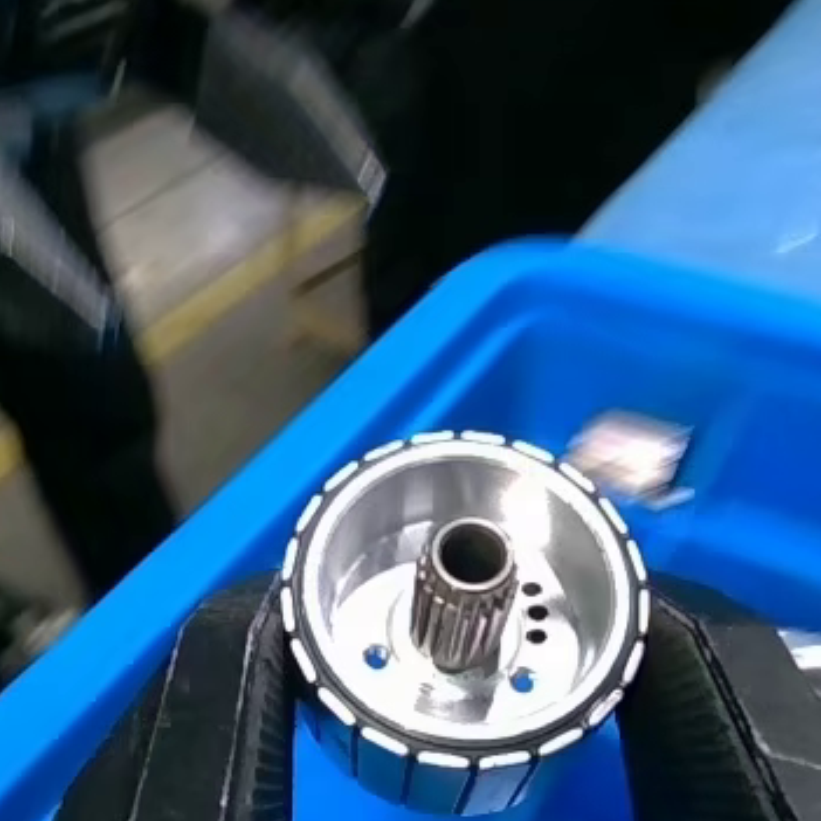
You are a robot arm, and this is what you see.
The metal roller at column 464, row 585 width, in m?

roughly 0.037 meters

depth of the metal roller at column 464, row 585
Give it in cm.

8.4 centimeters, roughly.

